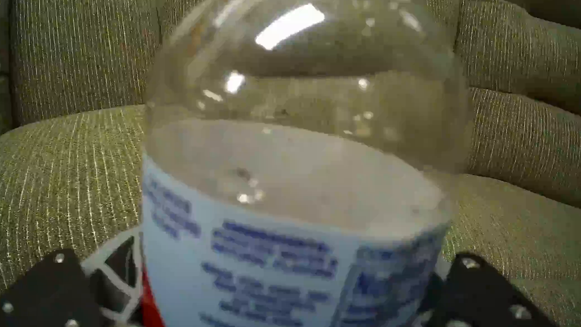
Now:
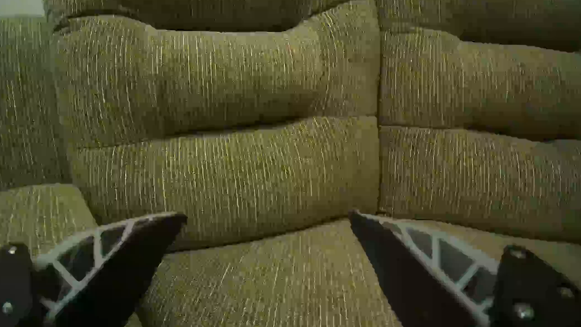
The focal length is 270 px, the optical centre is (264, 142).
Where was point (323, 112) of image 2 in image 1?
[409, 65]
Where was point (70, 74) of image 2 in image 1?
[183, 9]
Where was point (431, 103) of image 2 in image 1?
[501, 68]
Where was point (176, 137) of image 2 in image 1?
[269, 75]
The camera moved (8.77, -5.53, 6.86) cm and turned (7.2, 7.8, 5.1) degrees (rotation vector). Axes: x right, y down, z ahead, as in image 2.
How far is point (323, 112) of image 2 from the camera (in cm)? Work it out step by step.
Match in image 1: (409, 65)
Lens distortion: too large to triangulate
Depth by eye ≈ 53.5 cm
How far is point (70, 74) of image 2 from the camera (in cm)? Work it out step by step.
Match in image 1: (183, 9)
Lens distortion: too large to triangulate
Depth by eye ≈ 41.5 cm
